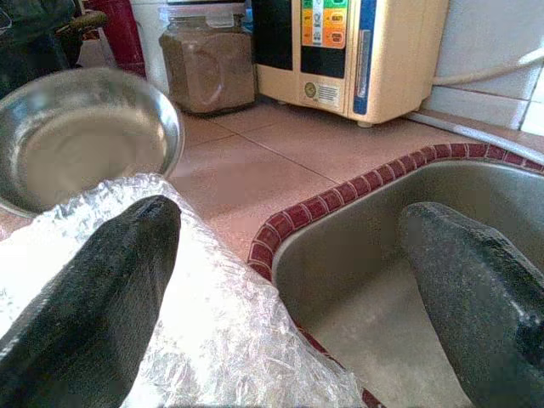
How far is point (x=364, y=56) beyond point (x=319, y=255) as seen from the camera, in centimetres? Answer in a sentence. My estimate is 6.3 cm.
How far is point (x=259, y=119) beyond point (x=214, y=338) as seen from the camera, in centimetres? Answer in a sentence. My estimate is 35.4 cm.
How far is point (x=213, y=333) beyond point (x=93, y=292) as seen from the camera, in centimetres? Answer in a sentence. My estimate is 6.3 cm.
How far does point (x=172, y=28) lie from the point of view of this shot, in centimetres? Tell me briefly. 45.0 cm or so.
